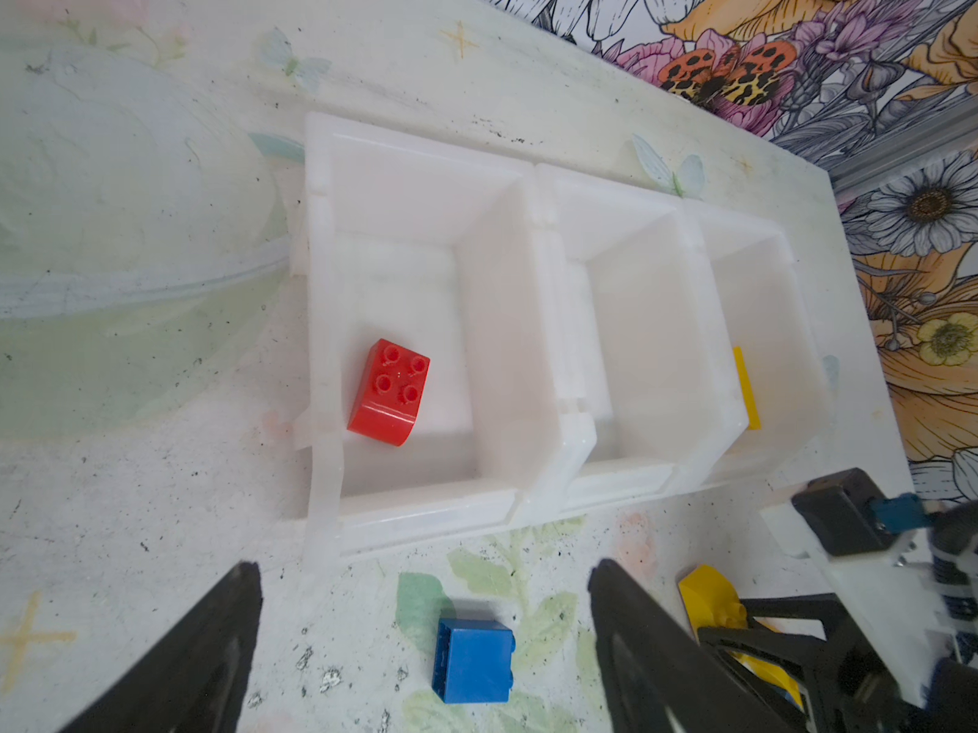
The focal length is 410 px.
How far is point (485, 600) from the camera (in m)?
0.235
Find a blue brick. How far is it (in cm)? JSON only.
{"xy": [477, 645], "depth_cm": 21.2}
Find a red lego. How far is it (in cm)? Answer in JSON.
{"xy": [387, 401], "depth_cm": 21.7}
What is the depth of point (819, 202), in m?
0.530
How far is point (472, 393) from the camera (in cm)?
25.6
